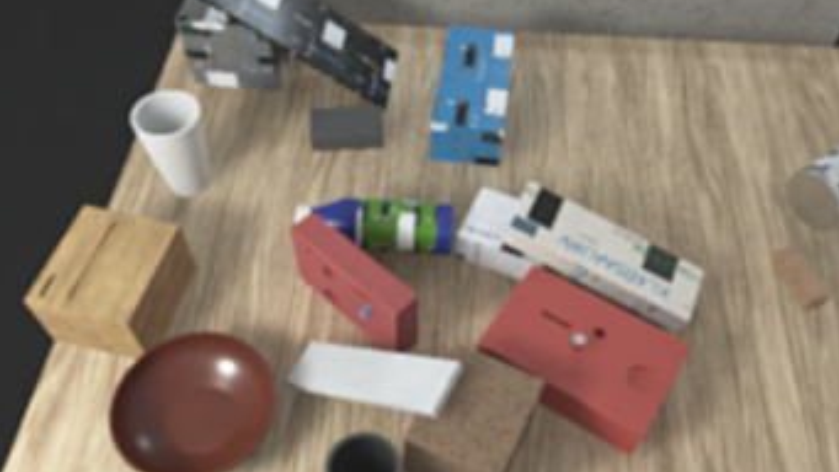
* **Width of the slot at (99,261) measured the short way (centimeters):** 1.9 centimetres
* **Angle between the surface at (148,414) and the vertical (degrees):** 60 degrees
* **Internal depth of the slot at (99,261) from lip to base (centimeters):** 0.4 centimetres
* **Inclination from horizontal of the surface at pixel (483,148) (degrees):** 90 degrees
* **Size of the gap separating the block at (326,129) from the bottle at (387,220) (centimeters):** 9.6 centimetres
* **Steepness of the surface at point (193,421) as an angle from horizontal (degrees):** 0 degrees
